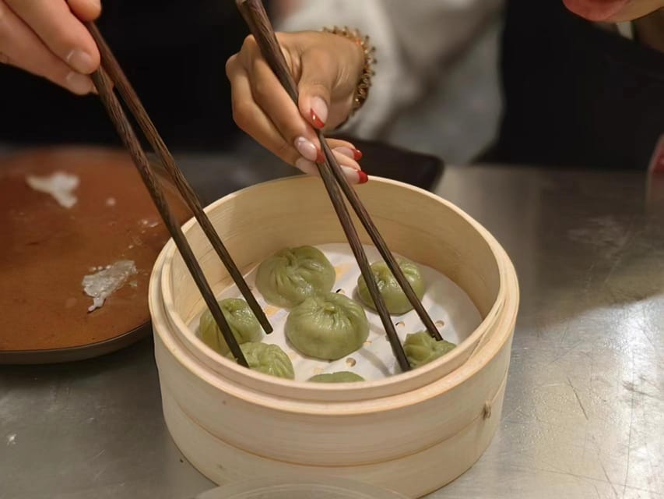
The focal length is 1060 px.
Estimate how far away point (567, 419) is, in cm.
58.5
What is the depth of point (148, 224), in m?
0.696
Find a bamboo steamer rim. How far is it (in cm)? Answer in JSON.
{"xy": [328, 405], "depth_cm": 48.2}
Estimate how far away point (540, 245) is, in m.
0.722
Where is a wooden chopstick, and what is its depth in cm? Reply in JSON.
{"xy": [172, 169], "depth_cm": 54.6}
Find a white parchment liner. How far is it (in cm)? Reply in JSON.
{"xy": [376, 346], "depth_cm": 58.3}
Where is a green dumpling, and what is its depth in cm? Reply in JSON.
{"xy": [327, 326], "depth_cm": 56.7}
